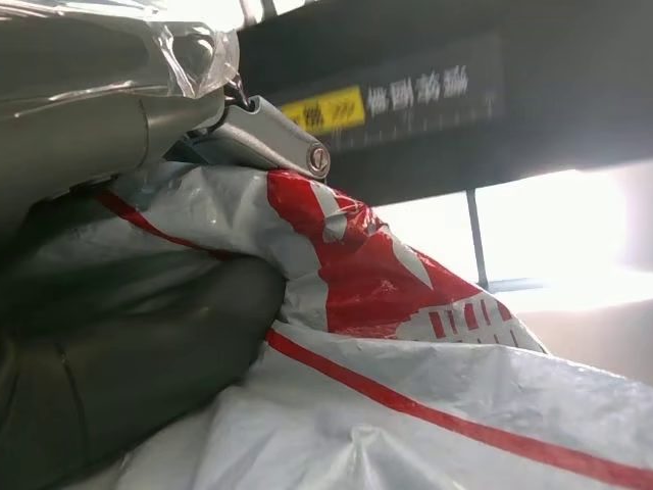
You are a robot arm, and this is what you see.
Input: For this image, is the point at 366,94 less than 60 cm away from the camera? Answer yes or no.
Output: yes
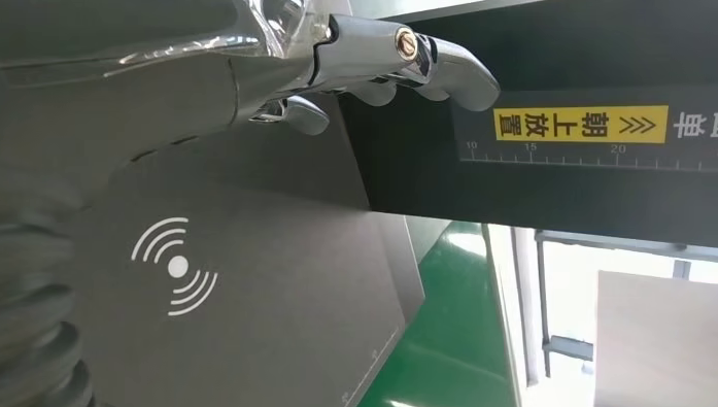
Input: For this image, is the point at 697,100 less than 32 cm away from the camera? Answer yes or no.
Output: yes
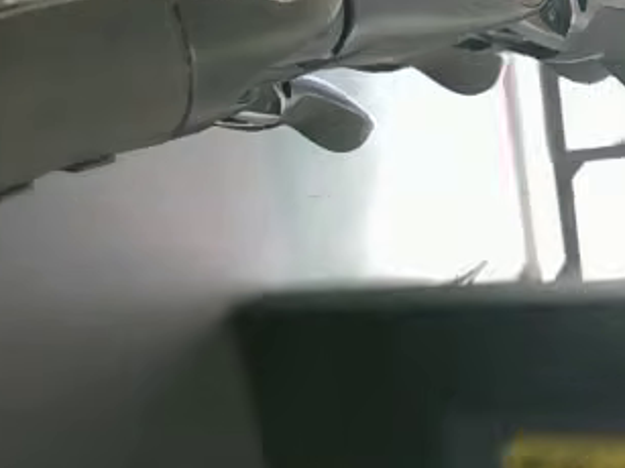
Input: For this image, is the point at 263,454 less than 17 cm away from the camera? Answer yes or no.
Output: no
